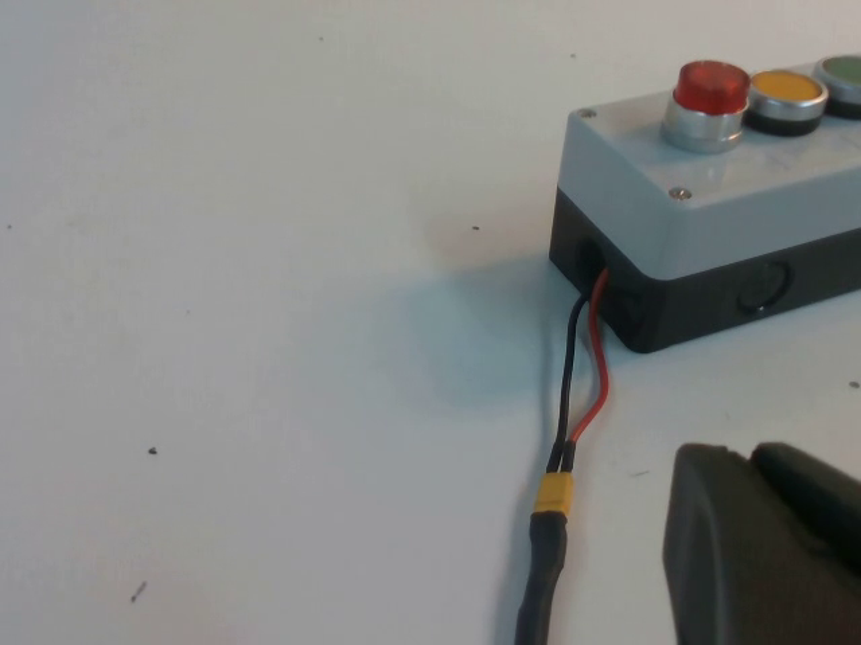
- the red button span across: 2cm
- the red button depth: 28cm
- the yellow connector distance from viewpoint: 26cm
